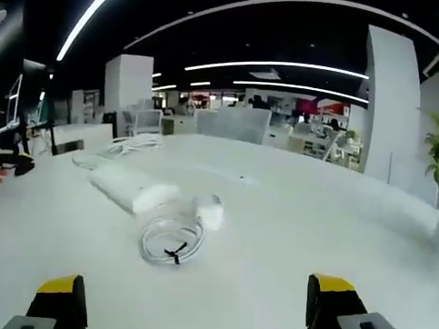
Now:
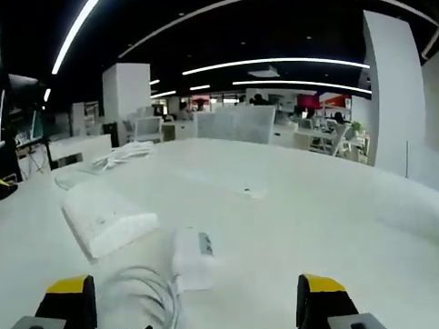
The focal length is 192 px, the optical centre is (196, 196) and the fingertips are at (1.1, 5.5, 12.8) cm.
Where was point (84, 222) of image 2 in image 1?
[123, 189]
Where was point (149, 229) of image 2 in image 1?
[174, 197]
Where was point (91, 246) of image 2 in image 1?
[132, 204]
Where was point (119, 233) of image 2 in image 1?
[153, 196]
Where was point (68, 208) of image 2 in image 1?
[100, 181]
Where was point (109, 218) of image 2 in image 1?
[145, 186]
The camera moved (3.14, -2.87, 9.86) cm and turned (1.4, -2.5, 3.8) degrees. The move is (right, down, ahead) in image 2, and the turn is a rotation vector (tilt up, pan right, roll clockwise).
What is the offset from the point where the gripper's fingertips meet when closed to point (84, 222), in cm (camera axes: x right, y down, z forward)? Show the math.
In image 1: (123, 189)
Lens distortion: too large to triangulate
Depth by eye: about 20.6 cm
Right of the camera: about -13.6 cm
Down from the camera: about 3.1 cm
Offset = (right, down, depth) - fingertips = (-13.6, 3.1, 20.6) - (1.1, 5.5, 12.8) = (-14.7, -2.4, 7.8) cm
Between the fingers? no
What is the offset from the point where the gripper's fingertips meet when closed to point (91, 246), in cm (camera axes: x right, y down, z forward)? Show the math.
In image 1: (132, 204)
Lens distortion: too large to triangulate
Depth by eye: about 17.4 cm
Right of the camera: about -10.9 cm
Down from the camera: about 5.2 cm
Offset = (right, down, depth) - fingertips = (-10.9, 5.2, 17.4) - (1.1, 5.5, 12.8) = (-12.0, -0.3, 4.6) cm
Between the fingers? no
